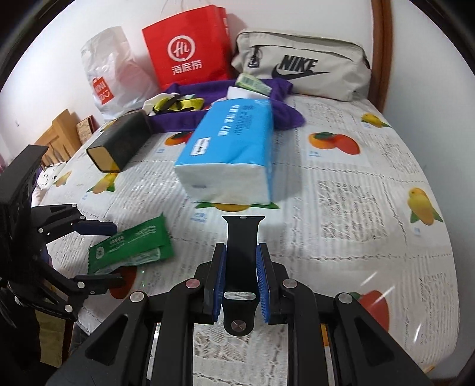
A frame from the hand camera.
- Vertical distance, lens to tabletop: 15.0cm.
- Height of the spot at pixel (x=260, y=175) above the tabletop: 4.2cm.
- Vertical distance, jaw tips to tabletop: 2.7cm.
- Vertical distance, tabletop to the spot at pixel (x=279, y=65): 7.6cm.
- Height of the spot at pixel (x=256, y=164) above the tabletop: 5.2cm.
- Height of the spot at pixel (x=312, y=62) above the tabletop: 9.1cm.
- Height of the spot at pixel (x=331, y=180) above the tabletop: 0.0cm.
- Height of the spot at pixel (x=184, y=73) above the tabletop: 7.8cm.
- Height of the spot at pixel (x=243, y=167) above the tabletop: 4.9cm.
